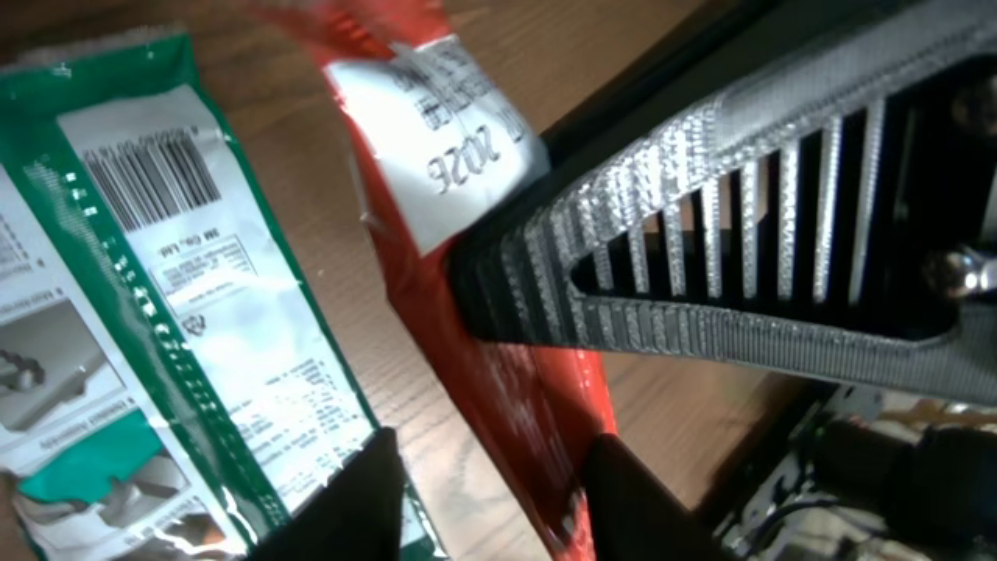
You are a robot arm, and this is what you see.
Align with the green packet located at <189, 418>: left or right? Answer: left
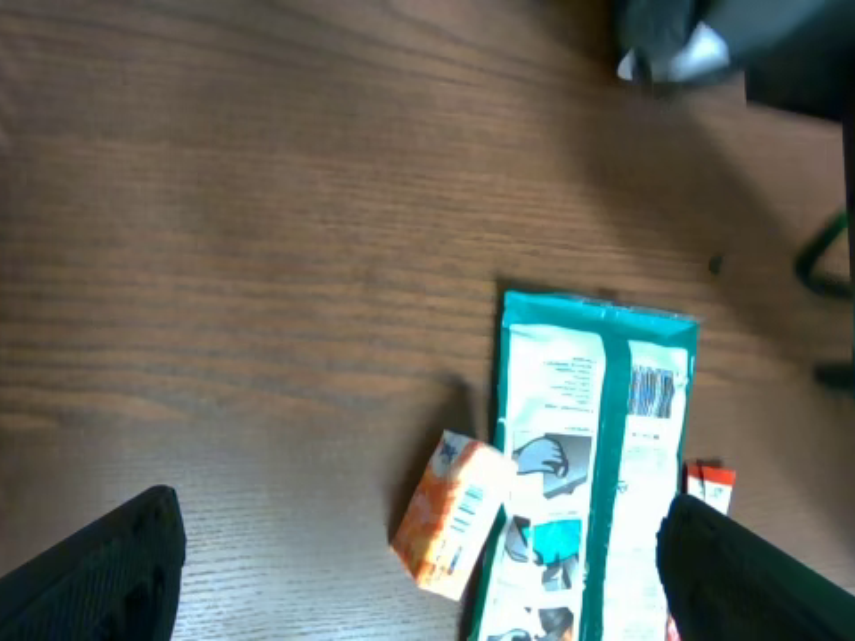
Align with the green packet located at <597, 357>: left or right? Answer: right
